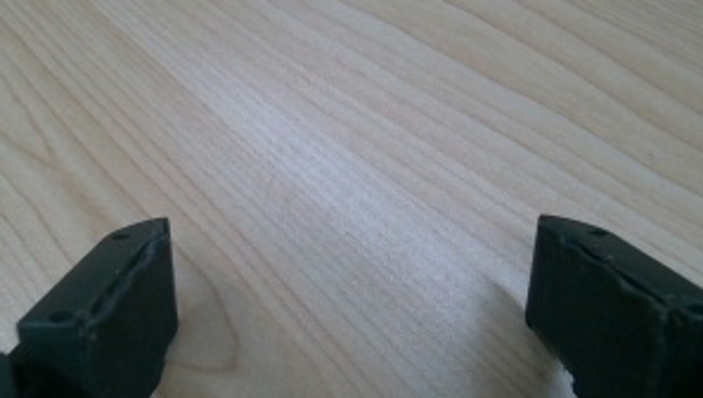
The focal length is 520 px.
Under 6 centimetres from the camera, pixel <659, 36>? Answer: Nope
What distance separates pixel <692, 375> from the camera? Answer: Approximately 6.6 centimetres
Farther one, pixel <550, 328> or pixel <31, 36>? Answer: Pixel <31, 36>
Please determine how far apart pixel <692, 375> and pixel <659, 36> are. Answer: Approximately 12.3 centimetres
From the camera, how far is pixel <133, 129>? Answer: Approximately 12.6 centimetres
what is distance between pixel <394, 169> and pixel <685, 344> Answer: Approximately 7.2 centimetres
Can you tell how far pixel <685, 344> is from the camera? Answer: Approximately 6.4 centimetres
